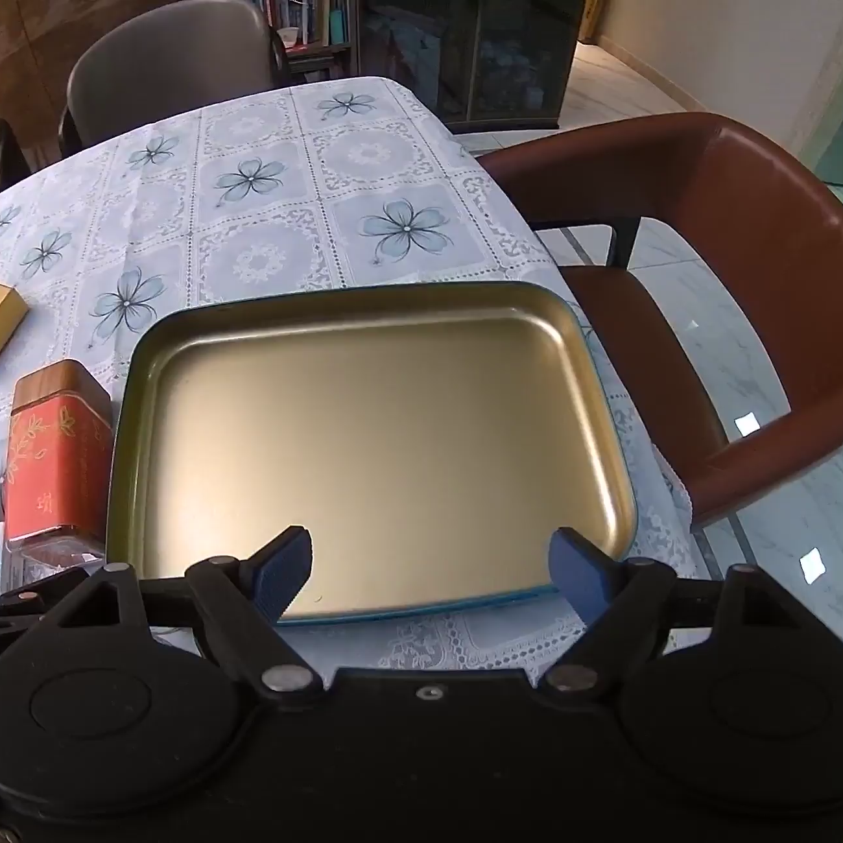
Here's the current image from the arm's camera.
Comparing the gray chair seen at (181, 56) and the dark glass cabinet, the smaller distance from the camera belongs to the gray chair.
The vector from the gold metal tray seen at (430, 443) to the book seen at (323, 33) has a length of 167.3 centimetres.
